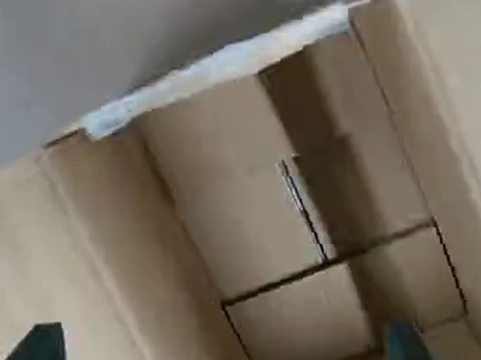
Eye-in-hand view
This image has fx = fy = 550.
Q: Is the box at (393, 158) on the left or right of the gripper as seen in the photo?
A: Right
